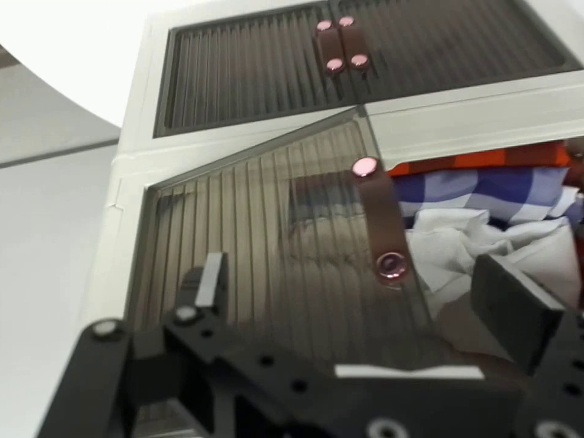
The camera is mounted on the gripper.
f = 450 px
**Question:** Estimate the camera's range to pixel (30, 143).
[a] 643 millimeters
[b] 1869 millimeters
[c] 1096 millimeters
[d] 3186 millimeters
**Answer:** [c]

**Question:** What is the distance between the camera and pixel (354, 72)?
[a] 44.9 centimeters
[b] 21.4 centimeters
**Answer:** [a]

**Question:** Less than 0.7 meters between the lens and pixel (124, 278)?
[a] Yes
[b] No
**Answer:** [a]

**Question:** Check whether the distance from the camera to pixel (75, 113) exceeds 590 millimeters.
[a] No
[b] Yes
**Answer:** [b]

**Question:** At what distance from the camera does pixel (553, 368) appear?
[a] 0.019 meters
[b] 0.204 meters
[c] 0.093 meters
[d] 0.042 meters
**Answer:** [c]

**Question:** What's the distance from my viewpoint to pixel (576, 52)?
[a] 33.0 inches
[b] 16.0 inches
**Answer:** [b]

